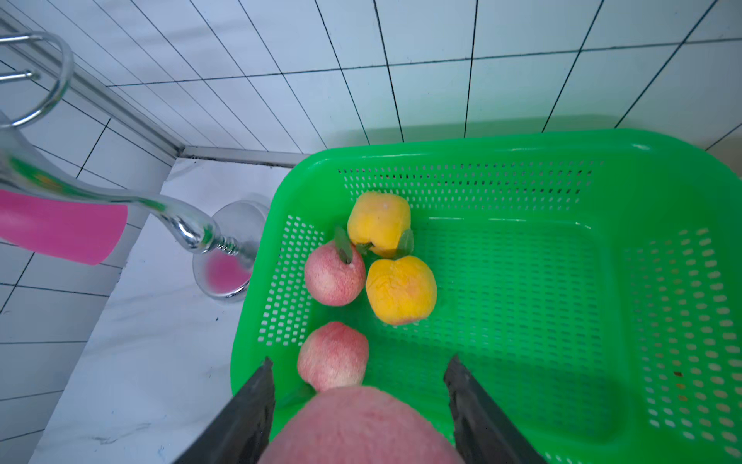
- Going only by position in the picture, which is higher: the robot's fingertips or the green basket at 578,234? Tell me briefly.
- The green basket at 578,234 is higher in the picture.
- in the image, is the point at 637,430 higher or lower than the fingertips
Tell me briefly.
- The point at 637,430 is lower in the image.
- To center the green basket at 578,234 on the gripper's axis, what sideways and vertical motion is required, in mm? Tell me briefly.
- Go 229 mm to the right and 38 mm down.
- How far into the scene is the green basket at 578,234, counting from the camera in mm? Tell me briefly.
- Somewhere near 275 mm.
